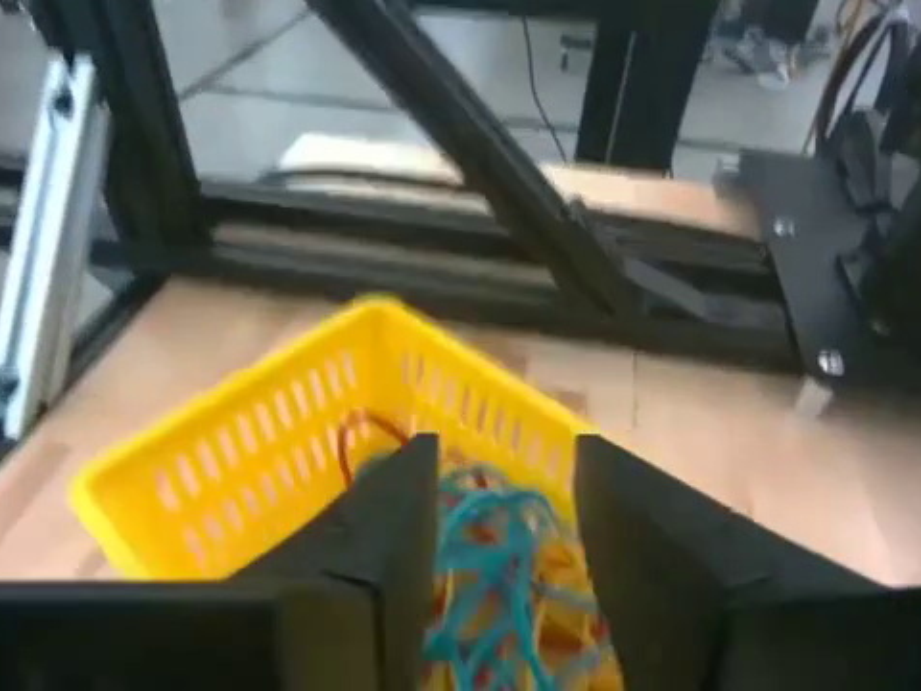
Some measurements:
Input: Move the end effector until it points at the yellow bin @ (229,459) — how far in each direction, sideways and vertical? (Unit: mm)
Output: left by 79 mm, down by 43 mm
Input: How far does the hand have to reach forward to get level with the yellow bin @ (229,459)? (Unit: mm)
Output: ~71 mm
